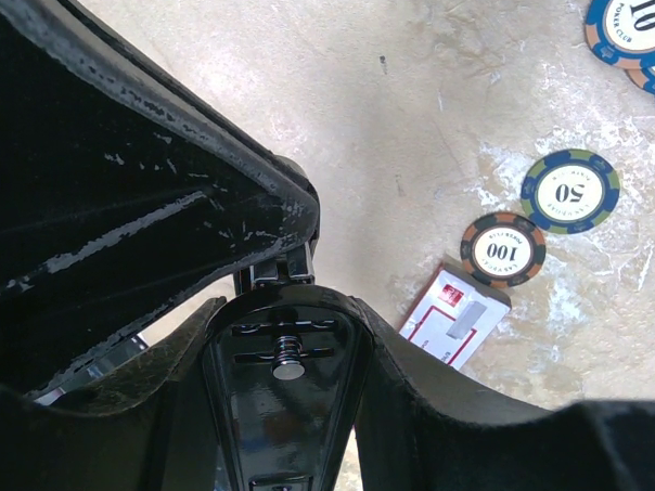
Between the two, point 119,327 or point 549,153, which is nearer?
point 119,327

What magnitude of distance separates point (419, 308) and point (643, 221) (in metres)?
0.110

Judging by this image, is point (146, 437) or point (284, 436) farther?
point (284, 436)

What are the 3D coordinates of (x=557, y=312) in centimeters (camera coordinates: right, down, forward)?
(11.8, 3.5, 25.0)

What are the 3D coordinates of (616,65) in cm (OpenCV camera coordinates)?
(11.6, -7.3, 19.9)

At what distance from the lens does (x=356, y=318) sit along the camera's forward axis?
0.358ft

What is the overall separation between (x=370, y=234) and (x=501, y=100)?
3.66 inches

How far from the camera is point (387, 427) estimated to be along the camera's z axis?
0.080m

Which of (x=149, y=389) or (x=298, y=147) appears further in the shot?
(x=298, y=147)

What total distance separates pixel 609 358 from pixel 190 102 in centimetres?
25.3

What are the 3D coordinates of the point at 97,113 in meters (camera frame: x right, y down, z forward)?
(-0.033, -0.019, 0.065)

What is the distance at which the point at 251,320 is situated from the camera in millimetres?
104

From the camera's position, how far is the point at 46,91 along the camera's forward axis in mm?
58

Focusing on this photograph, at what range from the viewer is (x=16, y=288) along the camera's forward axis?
0.222ft

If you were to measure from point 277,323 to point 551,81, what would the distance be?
0.582 feet

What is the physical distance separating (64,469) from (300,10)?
234 millimetres

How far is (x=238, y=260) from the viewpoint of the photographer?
106 millimetres

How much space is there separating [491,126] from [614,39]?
55 millimetres

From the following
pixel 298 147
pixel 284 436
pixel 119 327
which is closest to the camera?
pixel 119 327

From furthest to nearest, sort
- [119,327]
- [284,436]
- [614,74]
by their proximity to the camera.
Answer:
[614,74]
[284,436]
[119,327]

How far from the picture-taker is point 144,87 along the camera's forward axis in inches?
2.59

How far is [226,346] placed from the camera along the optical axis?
0.107 meters

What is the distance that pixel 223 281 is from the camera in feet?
1.009
